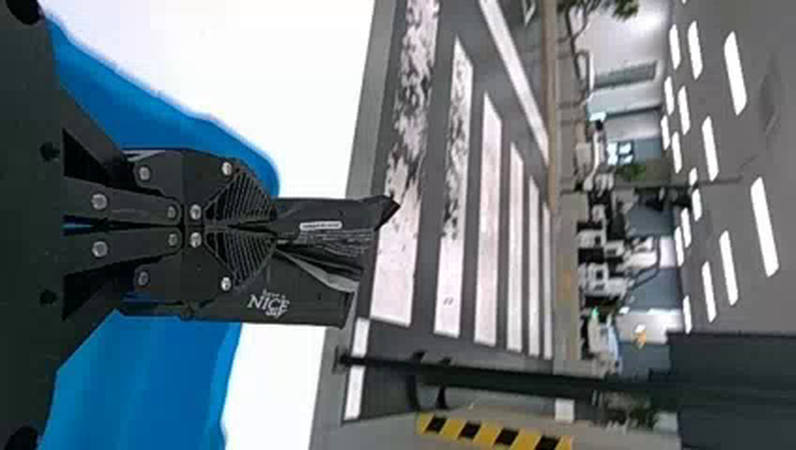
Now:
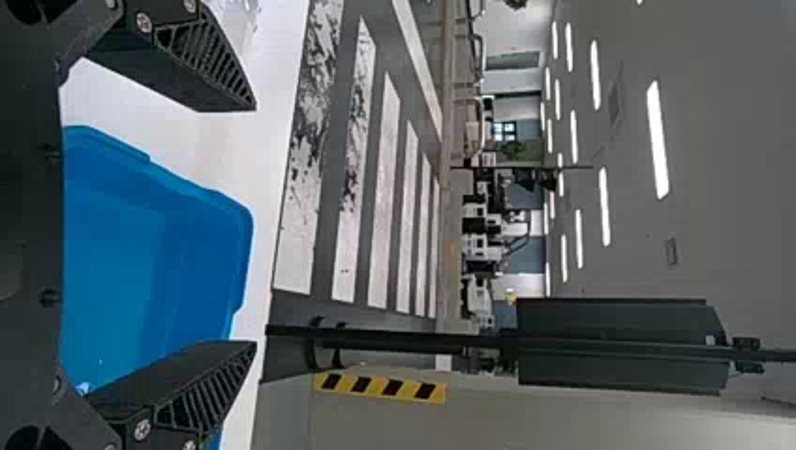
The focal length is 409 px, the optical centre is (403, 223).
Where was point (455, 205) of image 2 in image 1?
[568, 234]
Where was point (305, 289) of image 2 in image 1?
[405, 320]
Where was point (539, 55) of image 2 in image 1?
[656, 66]
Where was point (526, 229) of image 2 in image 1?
[655, 259]
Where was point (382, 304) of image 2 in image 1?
[491, 340]
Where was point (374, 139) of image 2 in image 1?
[475, 161]
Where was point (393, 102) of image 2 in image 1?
[494, 123]
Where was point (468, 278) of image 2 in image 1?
[588, 315]
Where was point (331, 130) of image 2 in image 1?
[428, 152]
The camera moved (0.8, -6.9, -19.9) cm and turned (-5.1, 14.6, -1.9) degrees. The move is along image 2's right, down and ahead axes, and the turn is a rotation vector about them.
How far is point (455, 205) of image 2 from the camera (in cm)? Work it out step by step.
In image 1: (568, 234)
Lens distortion: small
Corrected for the turn = (568, 234) rotated by (5.1, -14.6, 1.9) degrees = (456, 201)
Disparity in y = 201 − 205 = -4 px, too small to triangulate
Depth by eye ≈ 710.2 cm
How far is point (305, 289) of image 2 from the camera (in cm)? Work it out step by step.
In image 1: (405, 320)
Lens distortion: small
Corrected for the turn = (405, 320) rotated by (5.1, -14.6, 1.9) degrees = (297, 283)
Disparity in x = 297 − 305 = -8 px, too small to triangulate
Depth by eye ≈ 234.5 cm
